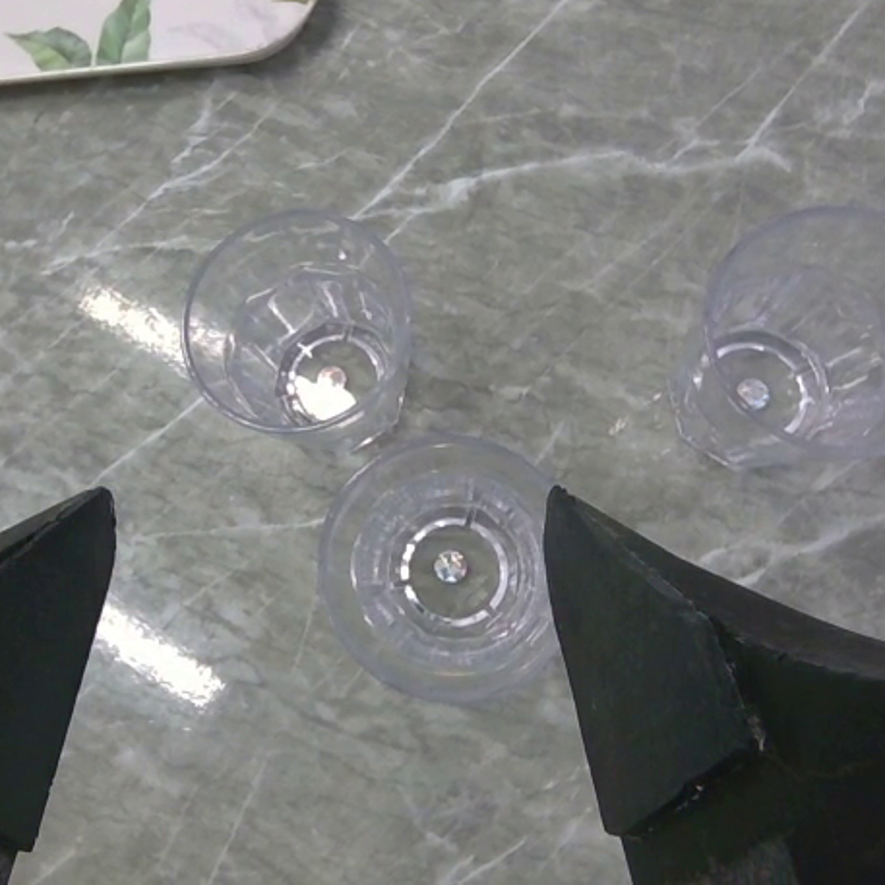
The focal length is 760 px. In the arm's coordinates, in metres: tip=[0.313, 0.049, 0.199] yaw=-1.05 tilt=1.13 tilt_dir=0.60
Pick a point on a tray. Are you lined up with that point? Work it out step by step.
Tray: at (10, 2)
Going straight down, the gripper lands at: (413, 565)
Error right in the image ≈ -0.223 m
Error up in the image ≈ 0.315 m
Image right, in the arm's axes = (cos(yaw), sin(yaw)) = (cos(-1.05), sin(-1.05)) = (0.498, -0.867)
Image up, in the arm's axes = (-sin(yaw), cos(yaw)) = (0.867, 0.498)
Move = error right × image right + error up × image up = -0.223 × (0.498, -0.867) + 0.315 × (0.867, 0.498) = (0.162, 0.350) m
Target = tip + move = (0.313, 0.049) + (0.162, 0.350) = (0.475, 0.399) m
Distance to move = √(0.162² + 0.350²) = 0.386 m
Lined up (within 0.02 m)? 0.386 ≥ 0.02, so no
